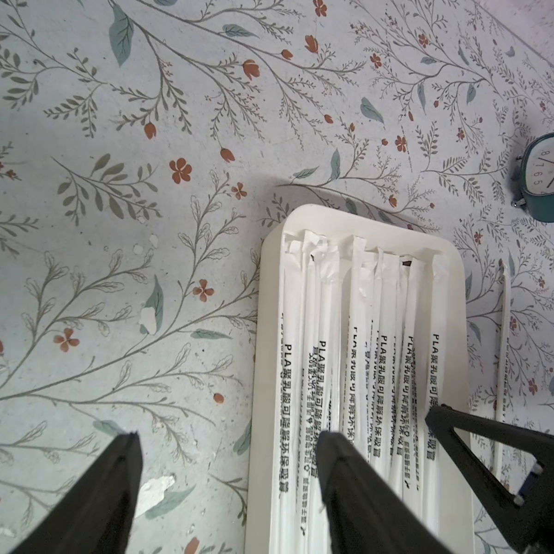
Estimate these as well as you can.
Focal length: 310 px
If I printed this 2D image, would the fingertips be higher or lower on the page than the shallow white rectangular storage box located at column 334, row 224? lower
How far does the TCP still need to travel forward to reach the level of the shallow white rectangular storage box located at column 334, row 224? 149 millimetres
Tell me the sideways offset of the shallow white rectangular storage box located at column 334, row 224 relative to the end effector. 66 millimetres to the right
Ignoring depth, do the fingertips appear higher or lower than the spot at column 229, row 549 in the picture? higher
